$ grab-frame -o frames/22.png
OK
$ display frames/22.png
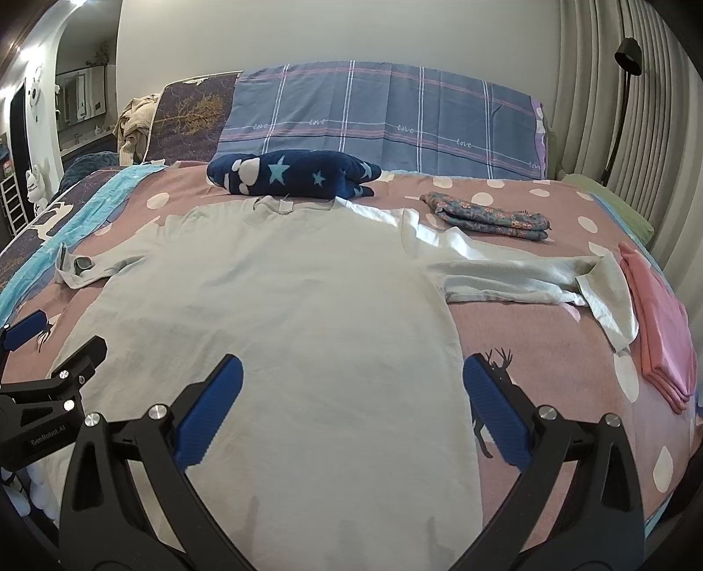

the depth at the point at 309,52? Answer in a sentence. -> It's roughly 0.953 m from the lens.
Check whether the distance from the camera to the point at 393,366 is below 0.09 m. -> No.
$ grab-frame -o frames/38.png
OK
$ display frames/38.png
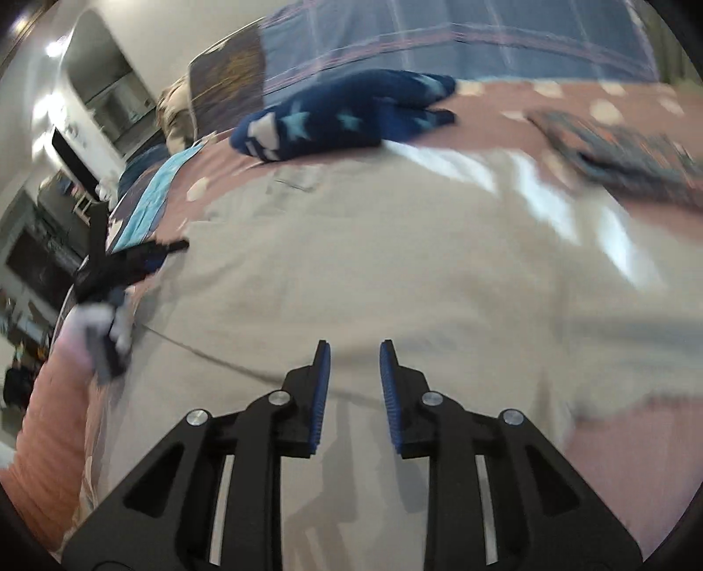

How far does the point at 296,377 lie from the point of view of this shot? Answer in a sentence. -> Its depth is about 0.097 m.
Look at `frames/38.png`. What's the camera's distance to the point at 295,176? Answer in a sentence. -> It's roughly 0.302 m from the lens.
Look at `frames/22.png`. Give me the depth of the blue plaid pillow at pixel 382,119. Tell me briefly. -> Roughly 0.959 m from the viewpoint.
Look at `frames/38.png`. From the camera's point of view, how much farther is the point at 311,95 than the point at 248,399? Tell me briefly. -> By about 0.119 m.
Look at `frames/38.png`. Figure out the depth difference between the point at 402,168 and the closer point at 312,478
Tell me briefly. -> Roughly 0.125 m farther from the camera.
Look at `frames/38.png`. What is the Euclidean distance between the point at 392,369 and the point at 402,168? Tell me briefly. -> About 0.205 m, straight-line.
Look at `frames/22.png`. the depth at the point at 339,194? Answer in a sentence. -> I'd estimate 0.483 m.
